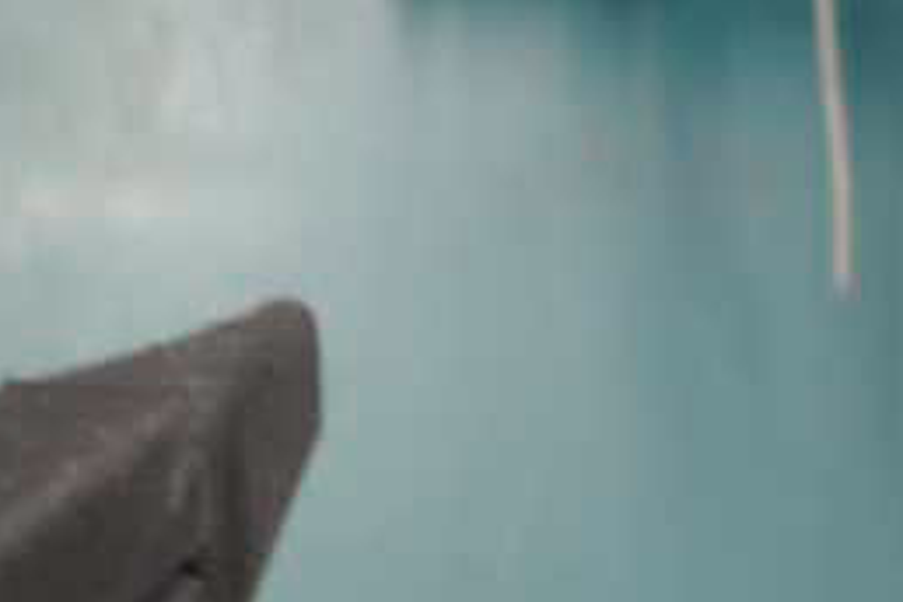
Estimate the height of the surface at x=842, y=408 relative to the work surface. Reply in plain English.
Its height is 0.0 centimeters.
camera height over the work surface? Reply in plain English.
The camera is at 31.3 centimeters.
